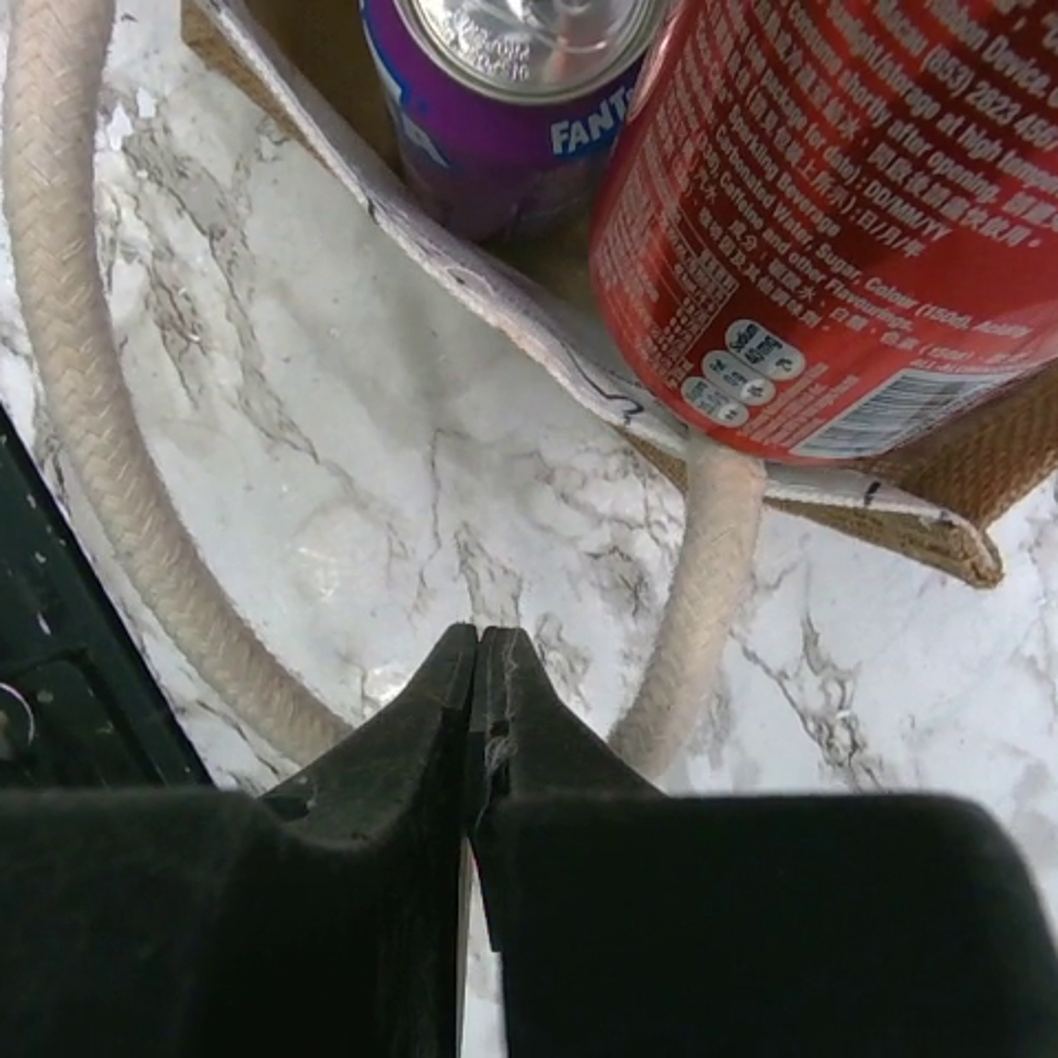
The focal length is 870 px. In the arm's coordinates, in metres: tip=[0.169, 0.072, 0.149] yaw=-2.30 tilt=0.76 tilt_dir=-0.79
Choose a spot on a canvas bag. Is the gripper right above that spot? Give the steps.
Canvas bag: pixel (1026, 441)
Spot straight below the gripper: (469, 536)
Gap right in the picture ≈ 0.088 m
Gap up in the picture ≈ 0.033 m
Picture right, in the arm's axes = (cos(yaw), sin(yaw)) = (cos(-2.30), sin(-2.30)) = (-0.666, -0.746)
Picture up, in the arm's axes = (-sin(yaw), cos(yaw)) = (0.746, -0.666)
Move = gap right × picture right + gap up × picture up = 0.088 × (-0.666, -0.746) + 0.033 × (0.746, -0.666) = (-0.034, -0.088) m
New position = tip + move = (0.169, 0.072) + (-0.034, -0.088) = (0.135, -0.016) m
Distance to move = √((-0.034)² + (-0.088)²) = 0.094 m
Lined up (within 0.02 m)? 0.094 ≥ 0.02, so no
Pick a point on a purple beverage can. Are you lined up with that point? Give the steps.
Purple beverage can: pixel (505, 89)
Spot straight below the gripper: (469, 536)
Gap right in the picture ≈ 0.006 m
Gap up in the picture ≈ 0.098 m
Picture right, in the arm's axes = (cos(yaw), sin(yaw)) = (cos(-2.30), sin(-2.30)) = (-0.666, -0.746)
Picture up, in the arm's axes = (-sin(yaw), cos(yaw)) = (0.746, -0.666)
Move = gap right × picture right + gap up × picture up = 0.006 × (-0.666, -0.746) + 0.098 × (0.746, -0.666) = (0.069, -0.070) m
New position = tip + move = (0.169, 0.072) + (0.069, -0.070) = (0.238, 0.002) m
Distance to move = √(0.069² + (-0.070)²) = 0.098 m
Lined up (within 0.02 m)? 0.098 ≥ 0.02, so no
